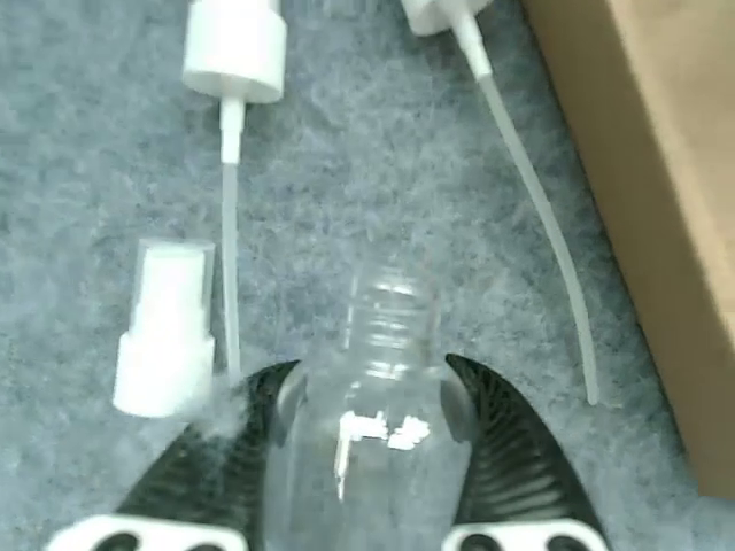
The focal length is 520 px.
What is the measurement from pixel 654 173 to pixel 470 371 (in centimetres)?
5.4

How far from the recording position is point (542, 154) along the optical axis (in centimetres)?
13.7

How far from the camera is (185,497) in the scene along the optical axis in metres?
0.080

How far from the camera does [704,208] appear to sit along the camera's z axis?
9.7cm

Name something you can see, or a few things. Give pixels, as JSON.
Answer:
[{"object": "clear bottle", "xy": [374, 460]}]

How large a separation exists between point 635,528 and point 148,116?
175mm

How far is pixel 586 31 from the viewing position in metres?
0.106

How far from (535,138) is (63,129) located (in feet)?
0.404

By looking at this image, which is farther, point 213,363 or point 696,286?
point 213,363

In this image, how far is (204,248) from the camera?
0.132 meters

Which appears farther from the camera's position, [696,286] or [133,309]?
[133,309]

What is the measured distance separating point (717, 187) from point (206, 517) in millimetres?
142

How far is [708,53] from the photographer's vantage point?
13.3cm

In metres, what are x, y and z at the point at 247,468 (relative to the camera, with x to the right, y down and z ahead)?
(-0.022, 0.032, 0.087)

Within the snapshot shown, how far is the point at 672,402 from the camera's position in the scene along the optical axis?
0.137 meters

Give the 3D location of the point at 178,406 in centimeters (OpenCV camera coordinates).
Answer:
(-4.9, 3.1, 12.5)

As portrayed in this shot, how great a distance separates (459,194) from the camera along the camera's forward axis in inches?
5.41

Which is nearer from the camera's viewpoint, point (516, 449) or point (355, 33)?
point (516, 449)
